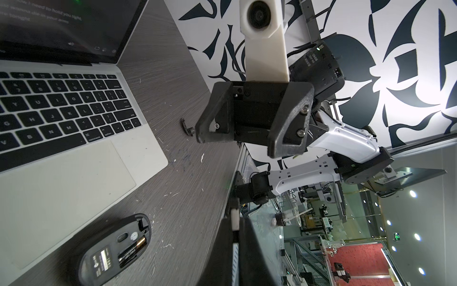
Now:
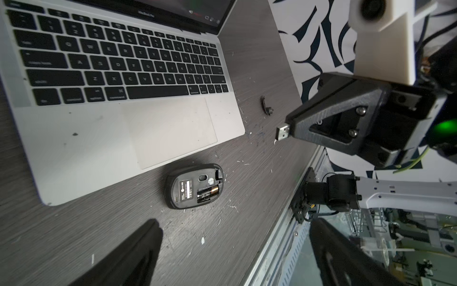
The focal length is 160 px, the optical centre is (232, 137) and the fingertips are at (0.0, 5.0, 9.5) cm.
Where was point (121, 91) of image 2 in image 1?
out of view
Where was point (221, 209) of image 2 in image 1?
[153, 255]
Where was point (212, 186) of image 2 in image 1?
[137, 240]
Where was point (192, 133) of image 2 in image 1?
[100, 188]
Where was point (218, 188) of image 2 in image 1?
[145, 239]
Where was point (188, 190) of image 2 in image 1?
[105, 260]
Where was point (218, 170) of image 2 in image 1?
[141, 220]
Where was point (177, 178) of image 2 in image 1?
[85, 255]
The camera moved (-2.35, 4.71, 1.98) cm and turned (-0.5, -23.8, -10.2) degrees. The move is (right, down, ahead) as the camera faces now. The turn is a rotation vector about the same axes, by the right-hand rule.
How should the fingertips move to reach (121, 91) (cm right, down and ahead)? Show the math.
Match in image 1: out of view, so can't triangulate
Estimated depth ≈ 20.9 cm
Right of the camera ≈ -14.6 cm
Down from the camera ≈ -5.6 cm
Offset = (right, down, depth) - fingertips = (-14.6, -5.6, 20.9) - (0.0, 5.0, 9.5) = (-14.6, -10.6, 11.4) cm
Between the fingers? no
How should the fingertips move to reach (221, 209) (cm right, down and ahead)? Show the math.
Match in image 1: (153, 255)
Lens distortion: small, but non-square pixels can throw off triangulation
Estimated depth ≈ 29.5 cm
Right of the camera ≈ -2.1 cm
Down from the camera ≈ 12.4 cm
Offset = (right, down, depth) - fingertips = (-2.1, 12.4, 29.5) - (0.0, 5.0, 9.5) = (-2.1, 7.4, 20.0) cm
Between the fingers? no
